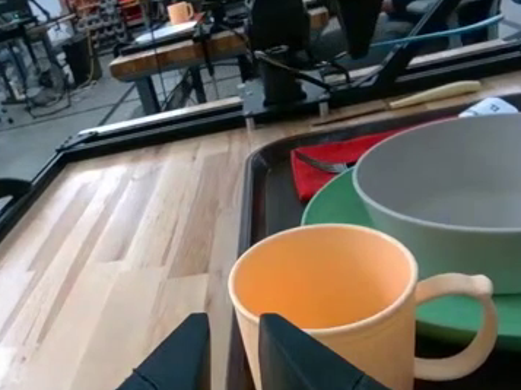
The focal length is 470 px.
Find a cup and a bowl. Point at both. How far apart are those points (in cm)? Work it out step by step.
Cup: pixel (329, 275), depth: about 25.4 cm
Bowl: pixel (510, 193), depth: about 35.6 cm
Offset across the image: about 17.7 cm
Depth offset = 35.6 - 25.4 = 10.2 cm
Straight-line distance = sqrt(offset across the image^2 + depth offset^2) = sqrt(17.7^2 + 10.2^2) = 20.4 cm
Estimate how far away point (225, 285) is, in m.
0.39
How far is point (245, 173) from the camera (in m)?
0.53
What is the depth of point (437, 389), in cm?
25.1
